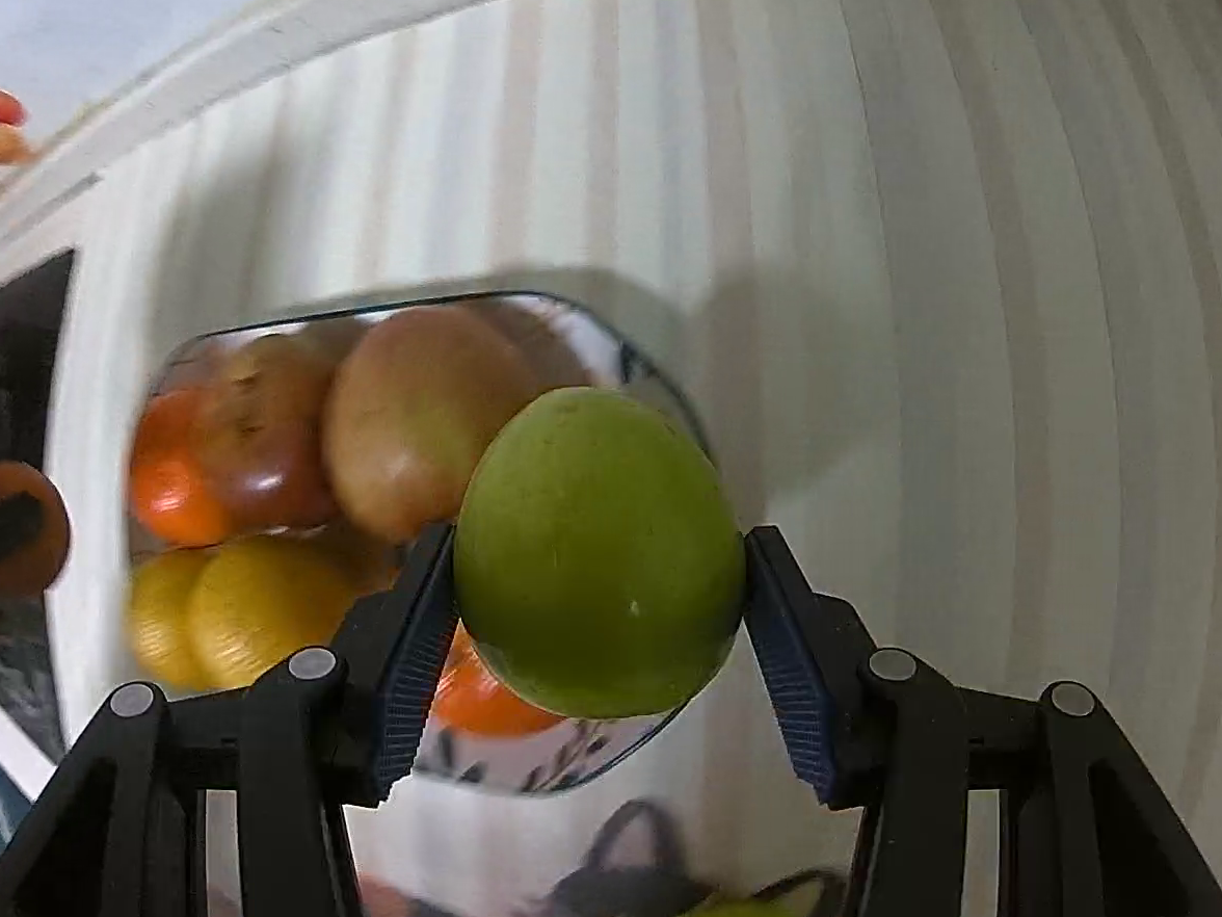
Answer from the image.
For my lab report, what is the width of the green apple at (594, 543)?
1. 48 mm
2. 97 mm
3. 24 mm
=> 1
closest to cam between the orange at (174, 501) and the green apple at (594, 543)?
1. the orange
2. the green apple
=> 2
